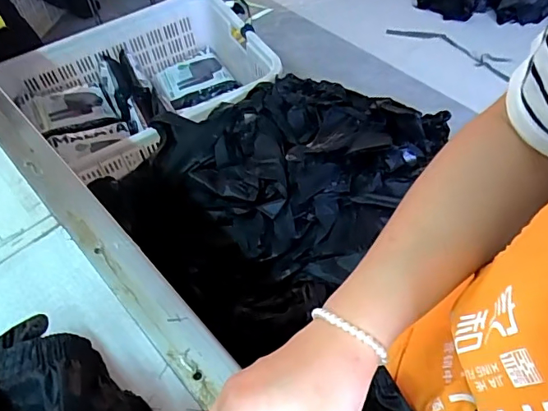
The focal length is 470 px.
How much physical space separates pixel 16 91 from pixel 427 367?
155.4 centimetres

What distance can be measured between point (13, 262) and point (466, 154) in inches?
18.92

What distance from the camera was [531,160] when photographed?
303 mm

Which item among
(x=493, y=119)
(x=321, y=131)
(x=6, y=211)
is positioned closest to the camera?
(x=493, y=119)

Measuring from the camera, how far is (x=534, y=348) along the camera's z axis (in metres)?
0.212

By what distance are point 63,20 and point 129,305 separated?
2.173 m

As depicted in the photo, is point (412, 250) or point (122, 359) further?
point (122, 359)

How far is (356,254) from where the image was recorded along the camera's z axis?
0.948 m

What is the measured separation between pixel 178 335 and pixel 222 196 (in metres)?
0.635

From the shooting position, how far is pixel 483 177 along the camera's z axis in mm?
305

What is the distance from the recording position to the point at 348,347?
0.262 metres

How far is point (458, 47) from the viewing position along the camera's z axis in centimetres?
192.8

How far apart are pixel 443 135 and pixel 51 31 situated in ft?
6.564

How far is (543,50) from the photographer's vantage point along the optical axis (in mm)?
282

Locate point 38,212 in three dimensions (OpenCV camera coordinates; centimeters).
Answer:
(-28.5, 0.8, 56.2)

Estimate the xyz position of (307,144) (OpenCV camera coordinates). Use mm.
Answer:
(80, -147, 1133)

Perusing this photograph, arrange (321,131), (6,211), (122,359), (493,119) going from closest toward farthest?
(493,119)
(122,359)
(6,211)
(321,131)

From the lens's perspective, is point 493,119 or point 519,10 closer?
point 493,119

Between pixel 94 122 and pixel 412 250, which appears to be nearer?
pixel 412 250

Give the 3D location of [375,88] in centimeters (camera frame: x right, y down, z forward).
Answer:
(39.1, -45.4, 184.0)

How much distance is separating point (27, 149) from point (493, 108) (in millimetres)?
569

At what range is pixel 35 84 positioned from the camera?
151.0 cm

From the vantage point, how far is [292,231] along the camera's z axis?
3.355ft
